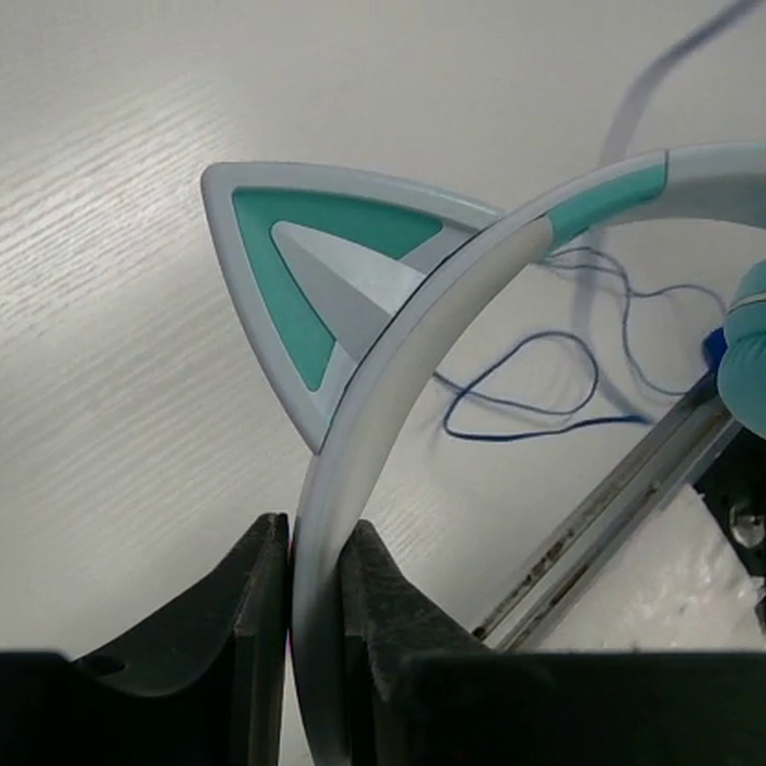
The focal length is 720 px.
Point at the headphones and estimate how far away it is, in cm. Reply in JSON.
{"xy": [358, 271], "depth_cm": 12.1}
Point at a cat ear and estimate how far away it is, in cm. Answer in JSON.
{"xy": [324, 247], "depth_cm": 12.1}
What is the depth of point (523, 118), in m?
0.39
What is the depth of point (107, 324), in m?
0.29
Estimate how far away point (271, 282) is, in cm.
12.0
